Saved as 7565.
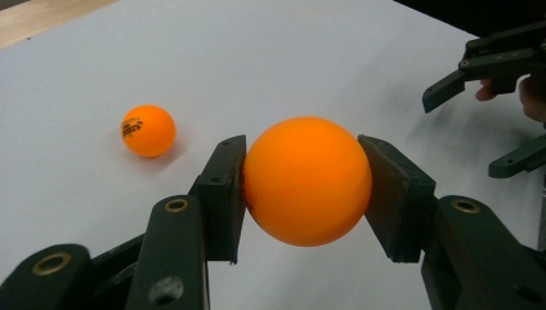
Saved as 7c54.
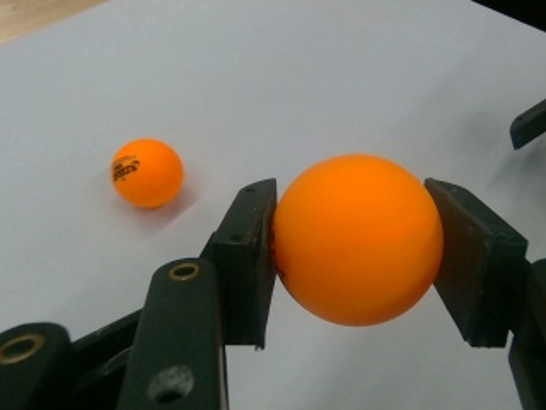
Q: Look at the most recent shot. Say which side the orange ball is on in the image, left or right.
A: left
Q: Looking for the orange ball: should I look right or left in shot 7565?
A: left
